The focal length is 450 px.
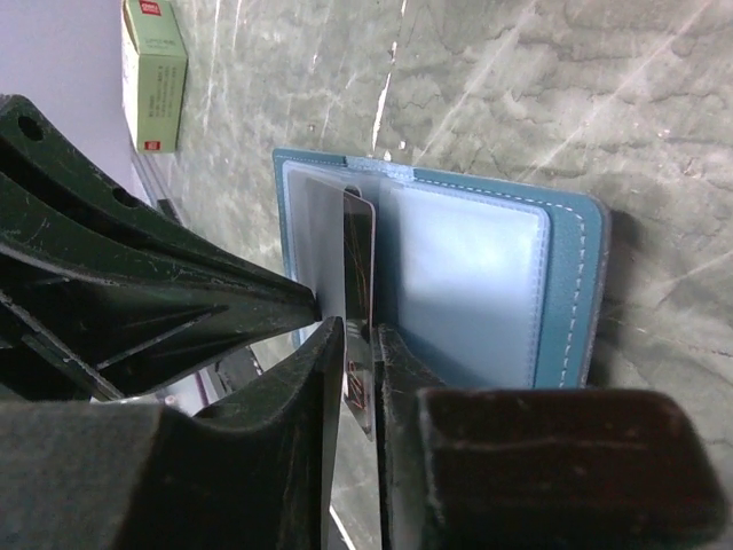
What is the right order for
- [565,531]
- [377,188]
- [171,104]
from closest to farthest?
[565,531] → [377,188] → [171,104]

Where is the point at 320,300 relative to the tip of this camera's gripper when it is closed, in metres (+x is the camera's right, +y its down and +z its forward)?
(-0.019, -0.005, 0.033)

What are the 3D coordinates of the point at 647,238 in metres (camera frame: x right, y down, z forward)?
(0.052, -0.006, 0.085)

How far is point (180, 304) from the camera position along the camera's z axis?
0.162 meters

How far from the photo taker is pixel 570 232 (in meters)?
0.086

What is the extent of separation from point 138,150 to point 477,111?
0.362m

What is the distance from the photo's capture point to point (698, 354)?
0.081 metres

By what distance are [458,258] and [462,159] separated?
28mm

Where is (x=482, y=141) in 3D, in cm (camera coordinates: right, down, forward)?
(2.7, -3.3, 11.3)

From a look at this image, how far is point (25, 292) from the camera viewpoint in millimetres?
135

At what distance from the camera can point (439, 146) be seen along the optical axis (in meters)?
0.127

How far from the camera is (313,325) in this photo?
0.199 meters

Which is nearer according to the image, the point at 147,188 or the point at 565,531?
the point at 565,531

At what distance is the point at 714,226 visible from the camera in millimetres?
76

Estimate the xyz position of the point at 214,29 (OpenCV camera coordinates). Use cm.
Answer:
(-9.4, -14.2, 26.1)

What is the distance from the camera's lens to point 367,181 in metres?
0.140

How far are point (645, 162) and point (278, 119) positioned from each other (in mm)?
168

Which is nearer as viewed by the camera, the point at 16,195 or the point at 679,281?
the point at 679,281

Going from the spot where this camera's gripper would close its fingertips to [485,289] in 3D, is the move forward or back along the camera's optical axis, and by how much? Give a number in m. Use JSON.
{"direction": "back", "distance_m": 0.043}

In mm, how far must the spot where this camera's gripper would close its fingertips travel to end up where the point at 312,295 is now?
44

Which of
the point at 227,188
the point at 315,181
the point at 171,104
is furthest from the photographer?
the point at 171,104

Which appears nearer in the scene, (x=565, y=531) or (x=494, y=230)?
(x=565, y=531)

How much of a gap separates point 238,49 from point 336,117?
0.107 meters

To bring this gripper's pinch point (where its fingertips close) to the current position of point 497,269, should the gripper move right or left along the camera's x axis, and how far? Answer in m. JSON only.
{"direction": "right", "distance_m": 0.031}

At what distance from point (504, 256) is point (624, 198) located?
0.085 feet

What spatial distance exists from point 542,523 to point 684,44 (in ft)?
0.268

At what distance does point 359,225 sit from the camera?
0.463 ft
